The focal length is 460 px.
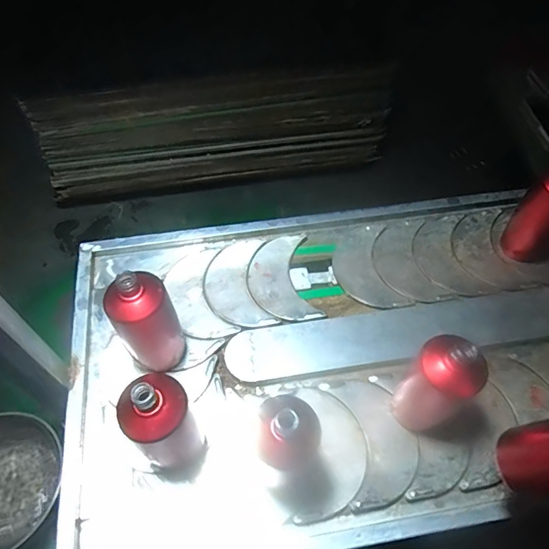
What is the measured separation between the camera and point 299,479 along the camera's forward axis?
0.630 m

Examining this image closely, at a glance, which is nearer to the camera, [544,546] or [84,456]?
[84,456]

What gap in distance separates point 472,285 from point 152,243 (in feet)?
1.892

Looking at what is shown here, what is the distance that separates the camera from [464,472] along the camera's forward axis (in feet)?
2.087

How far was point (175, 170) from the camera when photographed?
1672 mm

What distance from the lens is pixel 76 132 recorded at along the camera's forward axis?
1.465 metres

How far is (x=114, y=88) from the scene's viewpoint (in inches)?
55.17

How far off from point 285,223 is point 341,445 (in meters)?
0.412

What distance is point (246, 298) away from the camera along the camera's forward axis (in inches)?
31.49

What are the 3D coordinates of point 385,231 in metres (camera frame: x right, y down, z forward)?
(0.209, -0.080, 0.870)

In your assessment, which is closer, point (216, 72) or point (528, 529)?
point (528, 529)

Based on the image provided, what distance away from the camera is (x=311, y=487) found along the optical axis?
622 mm

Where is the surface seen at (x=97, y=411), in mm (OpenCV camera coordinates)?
(-264, 205, 691)

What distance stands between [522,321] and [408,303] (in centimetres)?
19.0

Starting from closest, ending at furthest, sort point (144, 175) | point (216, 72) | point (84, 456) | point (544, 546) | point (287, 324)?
point (84, 456), point (287, 324), point (544, 546), point (216, 72), point (144, 175)

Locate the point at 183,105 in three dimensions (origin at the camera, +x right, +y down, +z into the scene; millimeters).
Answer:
(-303, -562, 1535)

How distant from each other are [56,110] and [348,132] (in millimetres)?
975

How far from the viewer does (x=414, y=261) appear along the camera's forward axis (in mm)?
836

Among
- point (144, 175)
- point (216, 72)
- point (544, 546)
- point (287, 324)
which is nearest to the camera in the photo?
point (287, 324)

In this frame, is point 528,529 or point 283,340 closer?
point 283,340

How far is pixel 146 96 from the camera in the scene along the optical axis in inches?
57.68

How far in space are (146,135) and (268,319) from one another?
1.031 meters

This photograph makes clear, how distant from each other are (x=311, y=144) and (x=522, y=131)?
3.079 feet
